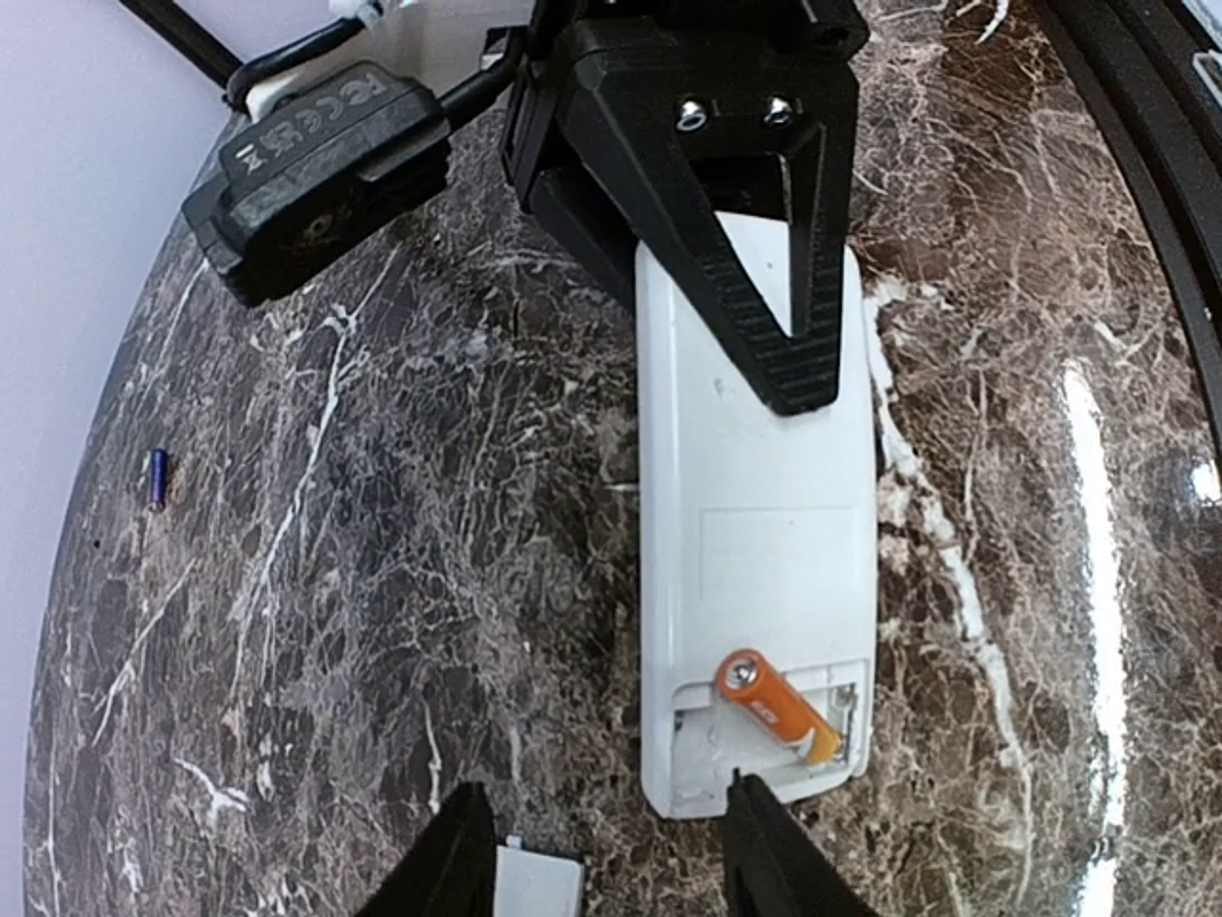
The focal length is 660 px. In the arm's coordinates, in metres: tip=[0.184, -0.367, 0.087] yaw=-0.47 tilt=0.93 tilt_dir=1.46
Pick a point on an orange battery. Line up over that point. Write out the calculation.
Orange battery: at (749, 679)
Where the gripper would land: (685, 790)
Offset right in the picture ≈ 0.016 m
Offset up in the picture ≈ 0.022 m
Picture right, in the arm's axes = (cos(yaw), sin(yaw)) = (cos(-0.47), sin(-0.47)) = (0.892, -0.453)
Picture up, in the arm's axes = (-sin(yaw), cos(yaw)) = (0.453, 0.892)
Move = offset right * picture right + offset up * picture up = 0.016 * (0.892, -0.453) + 0.022 * (0.453, 0.892) = (0.024, 0.012) m
Target = tip + move = (0.184, -0.367) + (0.024, 0.012) = (0.208, -0.355) m
Distance to move = sqrt(0.024^2 + 0.012^2) = 0.027 m
Lined up before moving (within 0.02 m)? 0.027 >= 0.02, so no
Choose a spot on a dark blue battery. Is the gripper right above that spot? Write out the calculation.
Dark blue battery: at (159, 459)
Where the gripper would land: (685, 790)
Offset right in the picture ≈ -0.338 m
Offset up in the picture ≈ 0.160 m
Picture right, in the arm's axes = (cos(yaw), sin(yaw)) = (cos(-0.47), sin(-0.47)) = (0.892, -0.453)
Picture up, in the arm's axes = (-sin(yaw), cos(yaw)) = (0.453, 0.892)
Move = offset right * picture right + offset up * picture up = -0.338 * (0.892, -0.453) + 0.160 * (0.453, 0.892) = (-0.229, 0.296) m
Target = tip + move = (0.184, -0.367) + (-0.229, 0.296) = (-0.045, -0.071) m
Distance to move = sqrt((-0.229)^2 + 0.296^2) = 0.374 m
Lined up (within 0.02 m)? 0.374 >= 0.02, so no
